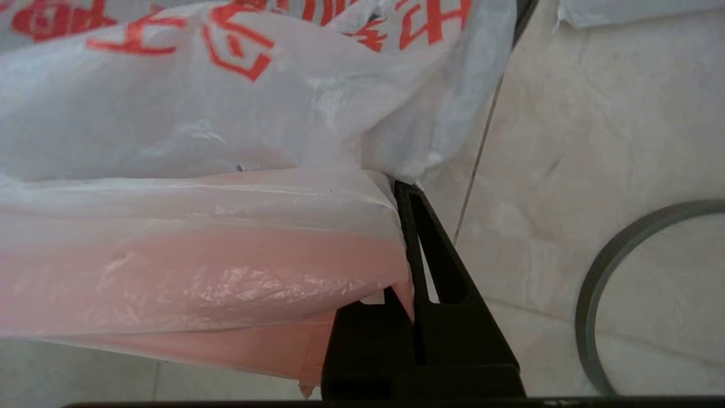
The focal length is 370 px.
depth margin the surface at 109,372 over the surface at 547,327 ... 9.1 centimetres
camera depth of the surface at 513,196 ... 37.1 centimetres
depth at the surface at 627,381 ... 37.1 centimetres
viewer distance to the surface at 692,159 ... 34.6 centimetres
